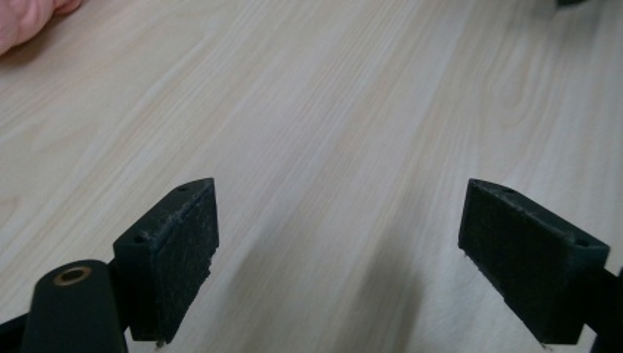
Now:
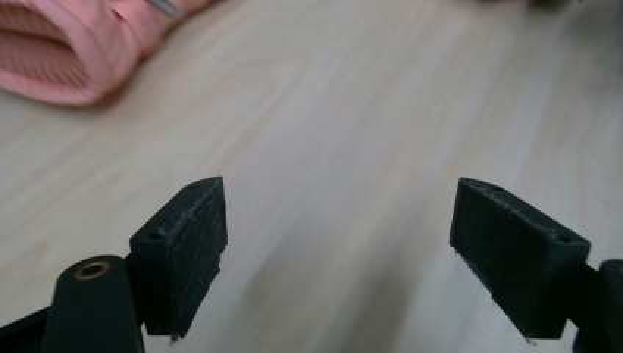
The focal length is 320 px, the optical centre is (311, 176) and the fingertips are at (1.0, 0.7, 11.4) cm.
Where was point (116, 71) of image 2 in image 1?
[25, 19]
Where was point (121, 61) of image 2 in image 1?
[31, 9]
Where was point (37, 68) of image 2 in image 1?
out of view
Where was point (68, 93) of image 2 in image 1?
out of view
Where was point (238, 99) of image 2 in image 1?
[164, 49]
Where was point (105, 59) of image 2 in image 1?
[9, 5]
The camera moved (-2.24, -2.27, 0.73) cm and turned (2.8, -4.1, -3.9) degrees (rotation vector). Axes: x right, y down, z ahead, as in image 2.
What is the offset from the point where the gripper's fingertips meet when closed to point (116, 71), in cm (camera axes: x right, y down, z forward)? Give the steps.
Same point in image 1: (25, 19)
Lens distortion: small
With the camera's turn undone = (25, 19) rotated by (-2.8, 4.1, 3.9) degrees = (79, 29)
Parallax in y = 29 − 71 = -42 px
Pixels from centre = 29 − 176 = -147 px
Depth = (focal length × move down − pixels from centre × move ahead) ÷ parallax = (320 × (-2.27) − (-147) × 0.73) ÷ (-42) = (-726.4 − (-107.31)) ÷ (-42) = -619.09 ÷ (-42) = 14.7 cm
Right of the camera ≈ -9.1 cm
Down from the camera ≈ -4.9 cm
From the fingertips = (right, down, depth) − fingertips = (-9.1, -4.9, 14.7) − (1.0, 0.7, 11.4) = (-10.1, -5.6, 3.3) cm
Would closing now pinch that exact spot? no
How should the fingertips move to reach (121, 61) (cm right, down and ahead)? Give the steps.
Same point in image 1: (31, 9)
Lens distortion: small
With the camera's turn undone = (31, 9) rotated by (-2.8, 4.1, 3.9) degrees = (85, 21)
Parallax in y = 21 − 61 = -40 px
Pixels from centre = 21 − 176 = -155 px
Depth = (focal length × move down − pixels from centre × move ahead) ÷ parallax = (320 × (-2.27) − (-155) × 0.73) ÷ (-40) = (-726.4 − (-113.15)) ÷ (-40) = -613.25 ÷ (-40) = 15.3 cm
Right of the camera ≈ -9.2 cm
Down from the camera ≈ -5.6 cm
From the fingertips = (right, down, depth) − fingertips = (-9.2, -5.6, 15.3) − (1.0, 0.7, 11.4) = (-10.2, -6.3, 3.9) cm
Would closing now pinch that exact spot? no
